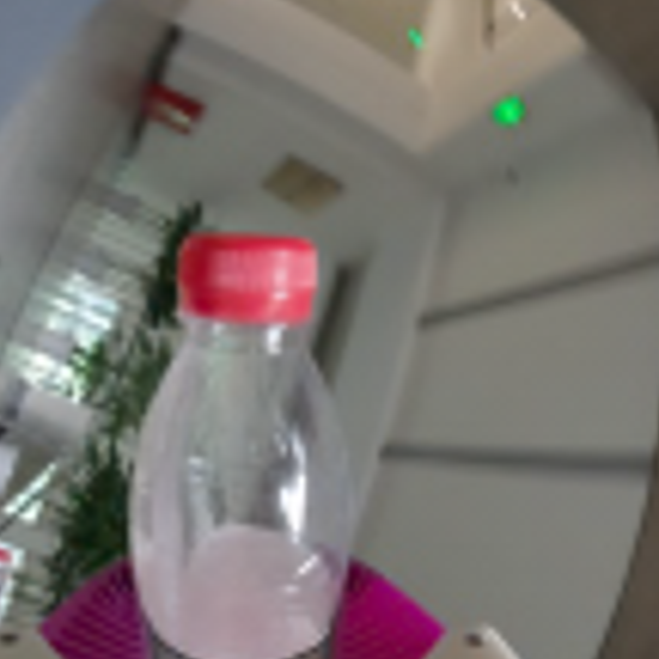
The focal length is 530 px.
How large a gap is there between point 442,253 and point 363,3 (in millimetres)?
3571

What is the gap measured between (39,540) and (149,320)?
285.6 cm

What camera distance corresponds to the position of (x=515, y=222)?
13.429 ft

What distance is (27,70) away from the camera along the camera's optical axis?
486mm

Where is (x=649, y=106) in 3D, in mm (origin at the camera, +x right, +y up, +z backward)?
(2308, 1526, -2945)

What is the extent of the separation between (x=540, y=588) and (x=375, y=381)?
2.644 m

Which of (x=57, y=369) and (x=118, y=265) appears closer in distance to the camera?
(x=57, y=369)

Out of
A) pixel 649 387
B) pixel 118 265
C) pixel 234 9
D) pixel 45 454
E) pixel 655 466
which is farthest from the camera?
pixel 118 265

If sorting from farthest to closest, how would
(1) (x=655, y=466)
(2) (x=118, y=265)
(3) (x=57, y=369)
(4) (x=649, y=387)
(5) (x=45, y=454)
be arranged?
1. (2) (x=118, y=265)
2. (3) (x=57, y=369)
3. (5) (x=45, y=454)
4. (4) (x=649, y=387)
5. (1) (x=655, y=466)

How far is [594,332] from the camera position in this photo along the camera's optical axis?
3007mm

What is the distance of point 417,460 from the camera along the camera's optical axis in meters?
3.961

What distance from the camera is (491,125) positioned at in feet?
13.262

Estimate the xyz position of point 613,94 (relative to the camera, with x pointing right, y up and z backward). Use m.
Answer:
(2.152, 1.691, -3.200)

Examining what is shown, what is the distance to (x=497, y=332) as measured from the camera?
3.827 meters

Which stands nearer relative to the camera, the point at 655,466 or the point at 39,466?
the point at 655,466

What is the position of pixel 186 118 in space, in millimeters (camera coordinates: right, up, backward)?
(-1318, 2051, -4748)

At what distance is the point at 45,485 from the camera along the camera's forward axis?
16.204ft

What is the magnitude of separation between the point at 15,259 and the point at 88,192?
74.75 inches

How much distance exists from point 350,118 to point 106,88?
89.70 inches

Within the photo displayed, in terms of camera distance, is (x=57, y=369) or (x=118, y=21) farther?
(x=57, y=369)

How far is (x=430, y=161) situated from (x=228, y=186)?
7.740 ft

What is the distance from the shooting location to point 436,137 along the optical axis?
452.8 centimetres

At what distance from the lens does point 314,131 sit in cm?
475.3
